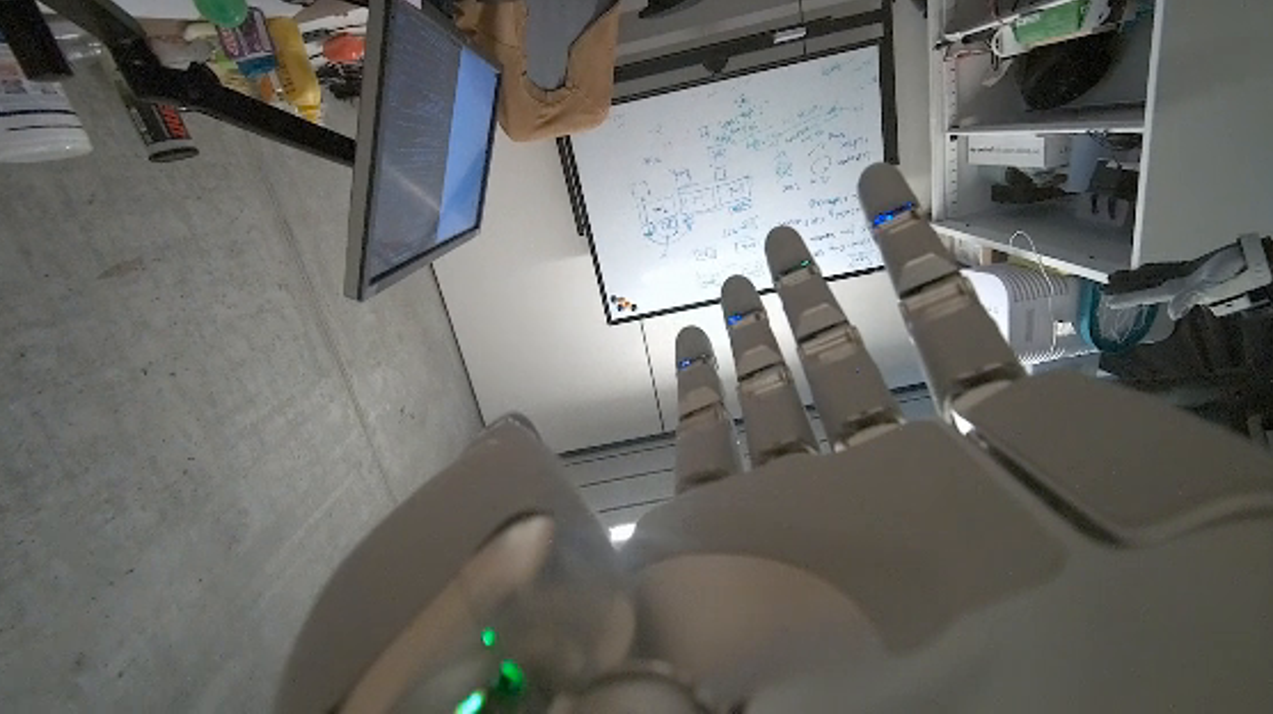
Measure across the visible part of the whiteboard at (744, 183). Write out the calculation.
Real span ~ 114.5 cm
Edge pixels: (587, 217), (882, 154)
Apparent span = sqrt((882 - 587)**2 + (217 - 154)**2) = 302 px
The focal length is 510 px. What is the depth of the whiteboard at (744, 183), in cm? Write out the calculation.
Depth = focal length * real span / apparent span = 510 * 114.5 / 302 = 193.4 cm
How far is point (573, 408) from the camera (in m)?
2.511
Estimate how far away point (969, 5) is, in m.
1.802
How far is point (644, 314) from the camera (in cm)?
214.0
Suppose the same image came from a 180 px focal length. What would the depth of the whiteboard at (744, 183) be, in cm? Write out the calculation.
Depth = focal length * real span / apparent span = 180 * 114.5 / 302 = 68.2 cm
